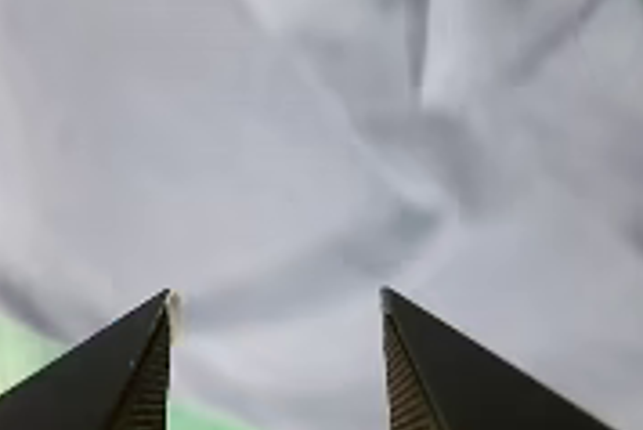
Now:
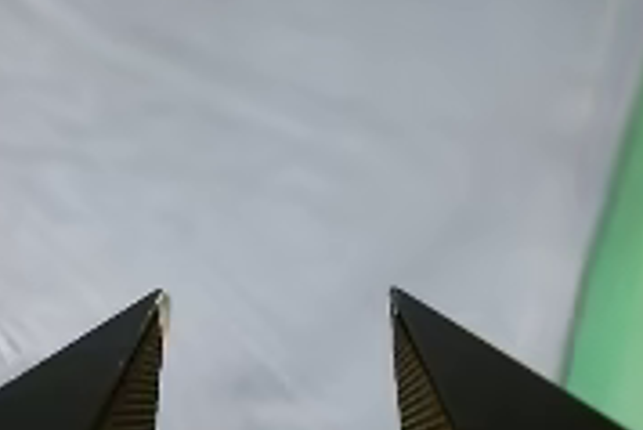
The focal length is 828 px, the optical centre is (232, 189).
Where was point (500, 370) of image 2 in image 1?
on the gripper
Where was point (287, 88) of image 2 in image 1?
[456, 173]
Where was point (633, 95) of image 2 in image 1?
out of view
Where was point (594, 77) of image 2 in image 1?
out of view
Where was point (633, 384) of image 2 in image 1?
out of view
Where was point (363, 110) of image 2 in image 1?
[539, 202]
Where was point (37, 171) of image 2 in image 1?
[198, 232]
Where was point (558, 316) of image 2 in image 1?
out of view
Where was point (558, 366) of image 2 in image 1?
out of view
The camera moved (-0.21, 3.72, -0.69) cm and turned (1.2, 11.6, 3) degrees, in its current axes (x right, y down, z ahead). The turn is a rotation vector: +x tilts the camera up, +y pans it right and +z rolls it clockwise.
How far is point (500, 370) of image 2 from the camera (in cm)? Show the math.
Match in image 1: it moves with the camera, so can't triangulate
Depth by eye ≈ 12.4 cm
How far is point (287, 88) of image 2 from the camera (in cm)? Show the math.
Match in image 1: (456, 173)
Lens distortion: small
Without the rotation = (456, 173) rotated by (-1.2, -11.6, -3) degrees = (283, 184)
Disparity in y = 184 - 88 = 96 px
Pixels from centre = 184 - 189 = -5 px
Depth = (focal length × move down - pixels from centre × move ahead) / disparity = (828 × 3.72 - (-5) × (-0.69)) / 96 = (3080.16 - 3.45) / 96 = 3076.71 / 96 = 32.0 cm
